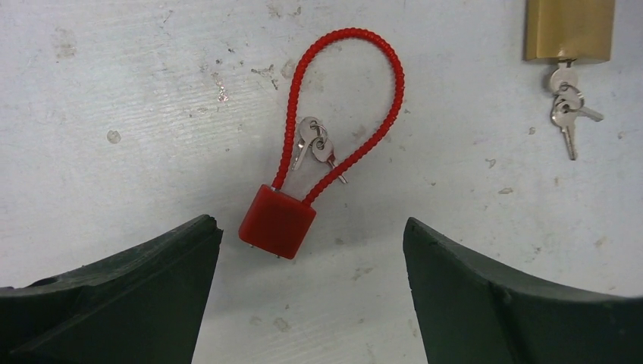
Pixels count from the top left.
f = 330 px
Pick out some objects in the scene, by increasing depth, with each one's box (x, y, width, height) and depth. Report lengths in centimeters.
1. red cable lock: [239, 28, 165, 231]; 17.7 cm
2. small silver key: [292, 117, 30, 54]; 19.1 cm
3. small silver key: [312, 137, 35, 47]; 19.3 cm
4. brass padlock: [525, 0, 90, 62]; 20.0 cm
5. small silver key: [549, 61, 30, 33]; 21.6 cm
6. small silver key: [554, 83, 50, 39]; 22.4 cm
7. small silver key: [550, 101, 28, 60]; 22.5 cm

